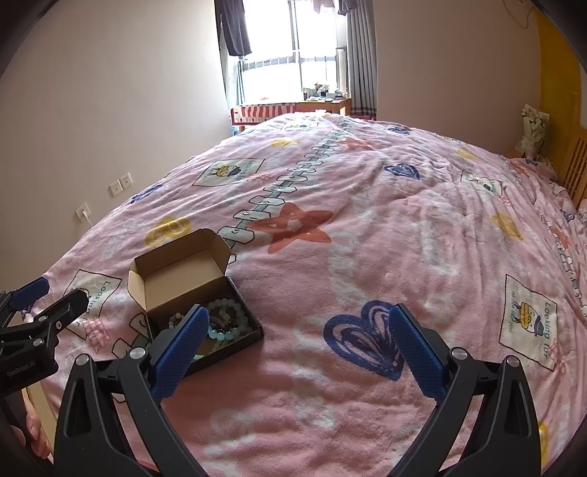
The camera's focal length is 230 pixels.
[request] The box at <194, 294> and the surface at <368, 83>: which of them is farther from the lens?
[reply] The surface at <368, 83>
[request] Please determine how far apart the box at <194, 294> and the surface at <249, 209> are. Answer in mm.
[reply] 248 mm
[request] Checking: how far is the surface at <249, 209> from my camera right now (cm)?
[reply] 49.9 cm
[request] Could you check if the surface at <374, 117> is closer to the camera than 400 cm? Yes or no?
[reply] Yes
